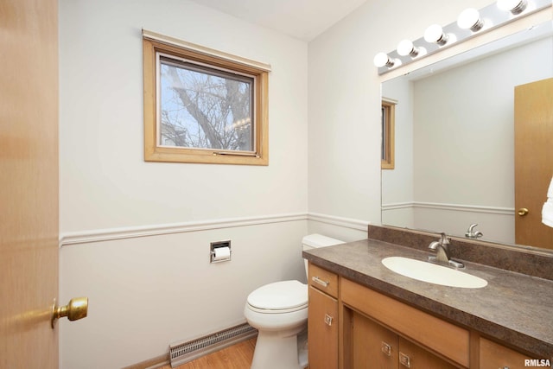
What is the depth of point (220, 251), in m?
1.825
